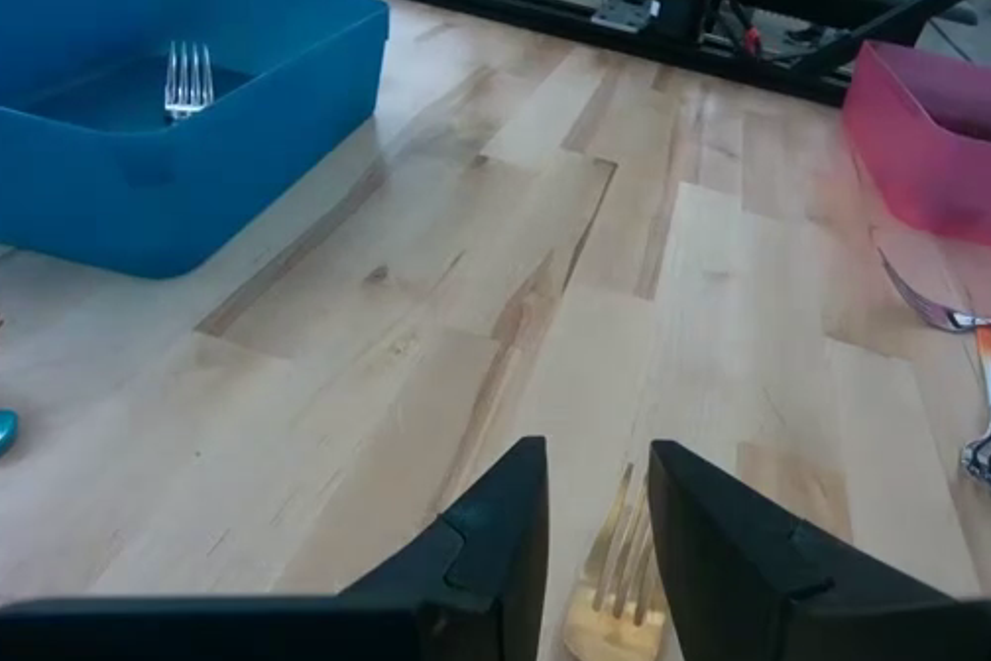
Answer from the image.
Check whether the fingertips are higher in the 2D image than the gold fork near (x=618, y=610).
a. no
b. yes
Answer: b
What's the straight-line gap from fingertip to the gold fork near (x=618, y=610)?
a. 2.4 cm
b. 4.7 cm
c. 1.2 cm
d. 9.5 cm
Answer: d
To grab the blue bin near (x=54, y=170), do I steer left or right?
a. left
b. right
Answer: a
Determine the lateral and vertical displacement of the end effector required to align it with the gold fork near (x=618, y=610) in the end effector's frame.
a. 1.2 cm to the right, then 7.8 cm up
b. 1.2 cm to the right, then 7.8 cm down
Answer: b
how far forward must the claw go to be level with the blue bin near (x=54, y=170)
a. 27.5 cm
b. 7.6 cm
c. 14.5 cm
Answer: c
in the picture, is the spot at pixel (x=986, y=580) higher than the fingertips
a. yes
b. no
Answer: b
